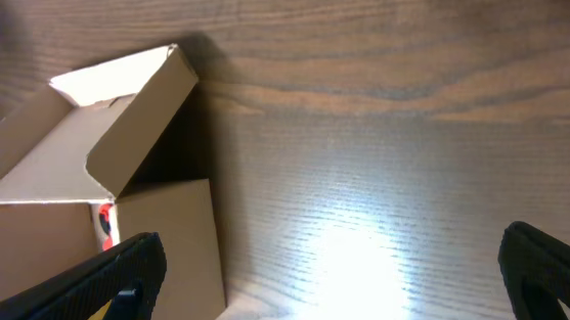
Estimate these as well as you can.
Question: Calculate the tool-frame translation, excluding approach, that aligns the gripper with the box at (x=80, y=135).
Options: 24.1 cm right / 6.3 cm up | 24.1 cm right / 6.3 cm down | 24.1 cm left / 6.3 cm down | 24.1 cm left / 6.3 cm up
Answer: 24.1 cm left / 6.3 cm down

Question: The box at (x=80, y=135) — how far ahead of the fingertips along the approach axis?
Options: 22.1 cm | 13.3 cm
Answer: 22.1 cm

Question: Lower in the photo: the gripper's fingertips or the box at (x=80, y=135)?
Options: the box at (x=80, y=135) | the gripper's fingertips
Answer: the gripper's fingertips

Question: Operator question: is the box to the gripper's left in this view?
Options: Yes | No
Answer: Yes

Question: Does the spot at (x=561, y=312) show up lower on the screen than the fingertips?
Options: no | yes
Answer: yes

